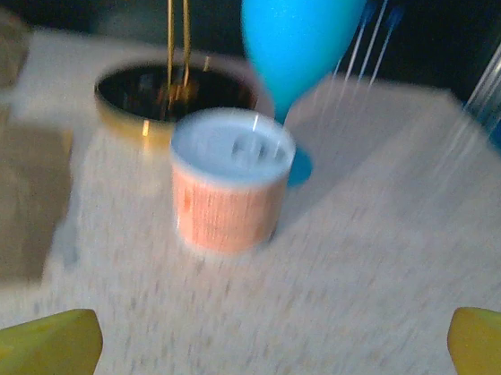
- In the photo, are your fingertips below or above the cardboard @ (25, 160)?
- below
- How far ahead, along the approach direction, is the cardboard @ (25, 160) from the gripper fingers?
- approximately 17.8 cm
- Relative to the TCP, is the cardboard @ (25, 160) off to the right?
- nope
